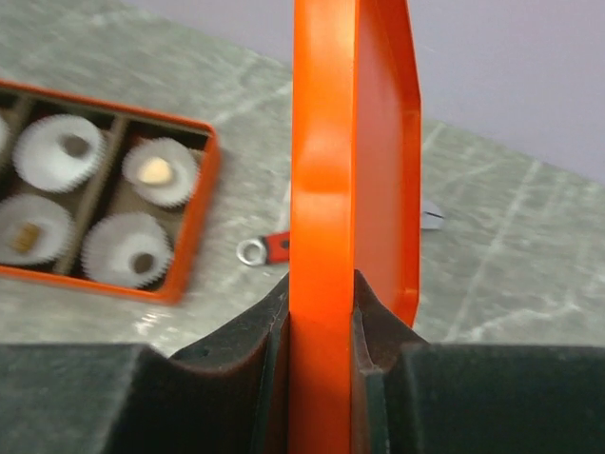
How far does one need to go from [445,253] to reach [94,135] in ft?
1.439

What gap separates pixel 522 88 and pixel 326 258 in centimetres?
48.4

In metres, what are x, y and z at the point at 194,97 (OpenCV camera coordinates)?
(-0.140, -0.169, 0.552)

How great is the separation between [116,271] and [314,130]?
0.419m

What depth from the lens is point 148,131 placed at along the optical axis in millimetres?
492

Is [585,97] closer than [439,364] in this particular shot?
No

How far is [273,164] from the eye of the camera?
20.82 inches

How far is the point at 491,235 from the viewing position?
1.707 feet

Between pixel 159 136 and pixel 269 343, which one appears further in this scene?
pixel 159 136

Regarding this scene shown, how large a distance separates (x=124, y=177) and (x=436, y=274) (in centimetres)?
38.3

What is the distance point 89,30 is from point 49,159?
8.06 inches

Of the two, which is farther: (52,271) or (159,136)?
(159,136)

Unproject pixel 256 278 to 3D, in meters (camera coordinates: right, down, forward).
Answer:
(-0.052, 0.059, 0.479)

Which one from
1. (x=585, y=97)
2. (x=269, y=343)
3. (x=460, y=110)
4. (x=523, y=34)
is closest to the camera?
(x=269, y=343)

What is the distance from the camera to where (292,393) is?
101 mm

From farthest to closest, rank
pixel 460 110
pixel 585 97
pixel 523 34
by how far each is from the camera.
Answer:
pixel 460 110, pixel 585 97, pixel 523 34

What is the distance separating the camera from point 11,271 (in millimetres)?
411

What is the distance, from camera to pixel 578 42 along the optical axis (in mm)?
392

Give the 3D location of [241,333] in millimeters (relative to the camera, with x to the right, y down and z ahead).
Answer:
(-13, 22, 87)

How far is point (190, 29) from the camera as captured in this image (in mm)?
588

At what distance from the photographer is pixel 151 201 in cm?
47.2

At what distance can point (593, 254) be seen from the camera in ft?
1.717

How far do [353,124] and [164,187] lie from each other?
1.371 feet
